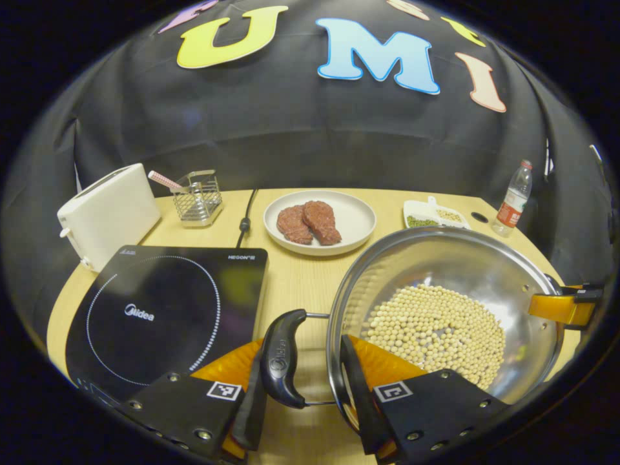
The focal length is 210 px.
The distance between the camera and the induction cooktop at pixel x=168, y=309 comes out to 7.1 inches.
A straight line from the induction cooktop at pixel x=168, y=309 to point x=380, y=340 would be 9.5 inches long.
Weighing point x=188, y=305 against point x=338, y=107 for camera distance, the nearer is point x=188, y=305.
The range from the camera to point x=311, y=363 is 7.5 inches.
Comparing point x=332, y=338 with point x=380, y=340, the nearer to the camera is point x=332, y=338.
